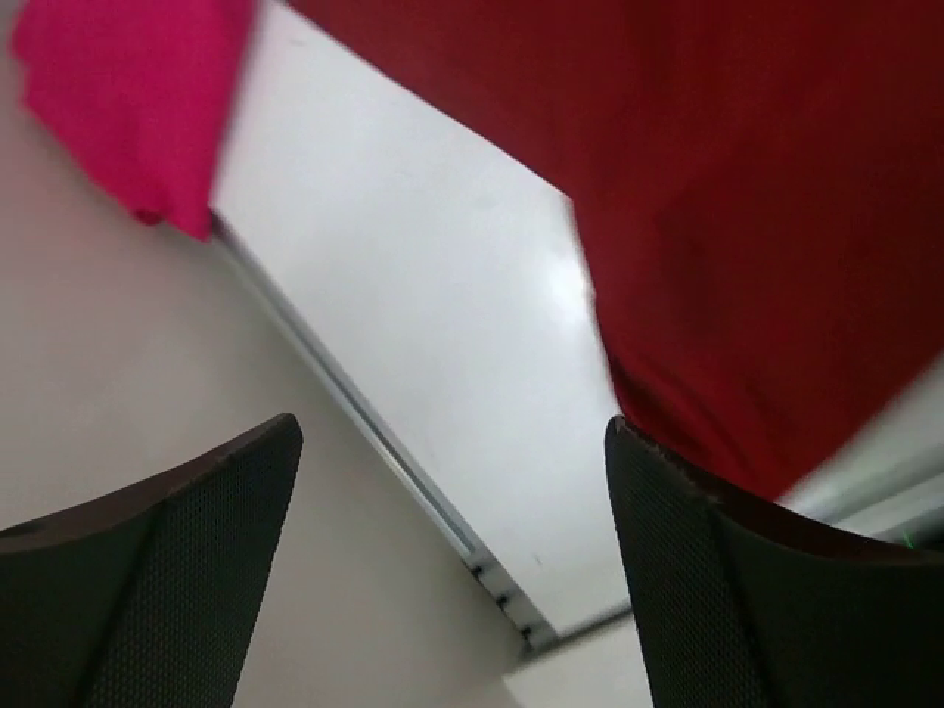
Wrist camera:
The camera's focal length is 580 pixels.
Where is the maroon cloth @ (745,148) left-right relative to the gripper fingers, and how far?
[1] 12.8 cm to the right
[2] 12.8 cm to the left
[1] 12.8 cm to the right
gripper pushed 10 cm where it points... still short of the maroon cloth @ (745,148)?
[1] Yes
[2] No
[1] Yes
